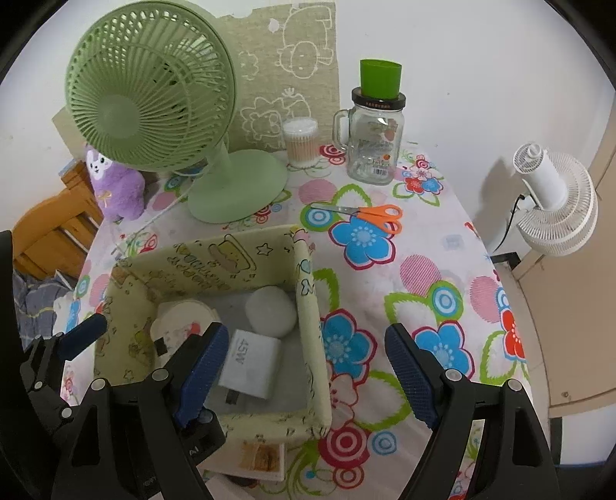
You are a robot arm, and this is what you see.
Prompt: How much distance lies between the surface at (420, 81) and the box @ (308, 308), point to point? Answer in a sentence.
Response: A string stretched from the surface at (420, 81) to the box @ (308, 308) would measure 44.9 cm.

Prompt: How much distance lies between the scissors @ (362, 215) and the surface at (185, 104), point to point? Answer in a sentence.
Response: A string stretched from the scissors @ (362, 215) to the surface at (185, 104) would measure 24.8 cm.

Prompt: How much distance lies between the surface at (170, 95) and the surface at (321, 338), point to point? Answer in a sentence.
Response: A string stretched from the surface at (170, 95) to the surface at (321, 338) would measure 21.6 cm.

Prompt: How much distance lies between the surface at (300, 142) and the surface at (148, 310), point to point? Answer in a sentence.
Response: A string stretched from the surface at (300, 142) to the surface at (148, 310) would measure 31.2 cm.

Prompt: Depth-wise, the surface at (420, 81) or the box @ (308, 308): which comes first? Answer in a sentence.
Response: Weighing the surface at (420, 81) against the box @ (308, 308) for camera distance, the nearer is the box @ (308, 308).

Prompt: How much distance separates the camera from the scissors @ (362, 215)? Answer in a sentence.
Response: In this image, the depth of the scissors @ (362, 215) is roughly 30.7 cm.

